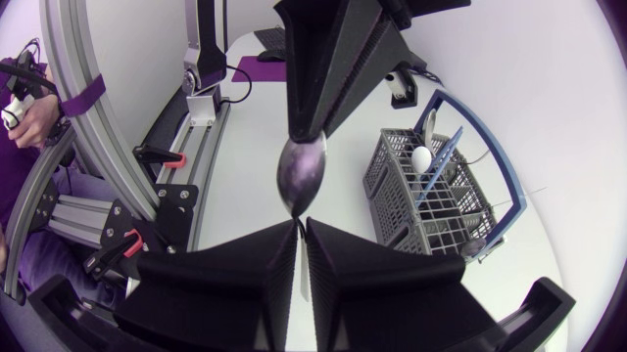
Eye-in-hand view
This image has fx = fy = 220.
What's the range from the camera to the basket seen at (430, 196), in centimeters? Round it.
About 25 centimeters from the camera.
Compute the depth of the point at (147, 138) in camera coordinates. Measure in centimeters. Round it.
Close to 145 centimeters.
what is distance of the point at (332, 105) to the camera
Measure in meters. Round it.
The camera is 0.08 meters from the point at (332, 105).
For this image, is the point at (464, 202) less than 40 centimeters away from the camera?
yes
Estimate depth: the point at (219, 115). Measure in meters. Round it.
Looks like 0.45 meters.
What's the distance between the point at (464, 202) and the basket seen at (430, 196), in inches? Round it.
Roughly 4 inches in a straight line.
